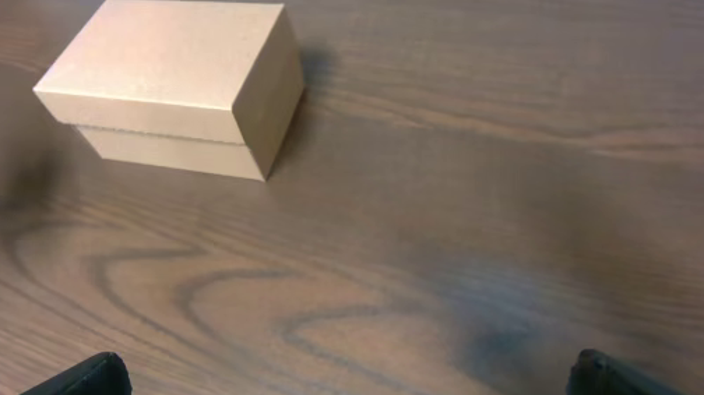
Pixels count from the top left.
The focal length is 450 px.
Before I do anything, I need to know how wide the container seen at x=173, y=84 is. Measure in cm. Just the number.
15.7
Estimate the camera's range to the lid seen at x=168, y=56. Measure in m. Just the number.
0.389
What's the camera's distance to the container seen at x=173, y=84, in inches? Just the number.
14.5
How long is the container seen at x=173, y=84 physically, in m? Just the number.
0.226
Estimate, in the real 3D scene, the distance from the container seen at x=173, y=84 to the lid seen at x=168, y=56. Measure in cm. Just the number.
3.9
